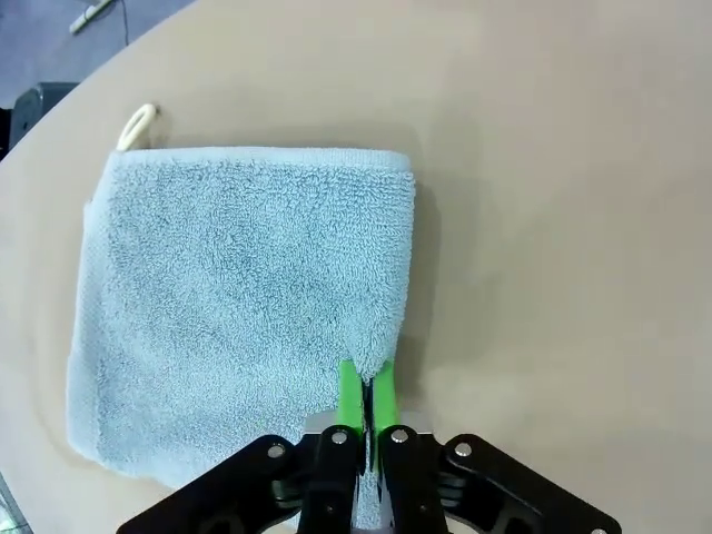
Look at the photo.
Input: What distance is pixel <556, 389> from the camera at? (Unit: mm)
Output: Approximately 148 millimetres.
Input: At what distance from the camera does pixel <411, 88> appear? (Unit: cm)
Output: 14.6 centimetres or so.
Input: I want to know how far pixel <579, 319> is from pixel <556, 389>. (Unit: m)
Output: roughly 0.031 metres
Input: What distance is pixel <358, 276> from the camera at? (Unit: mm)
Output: Estimated at 147 millimetres.
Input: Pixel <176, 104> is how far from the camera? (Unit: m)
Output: The depth is 0.181 metres.
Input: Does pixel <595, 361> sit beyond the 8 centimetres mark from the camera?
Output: Yes.
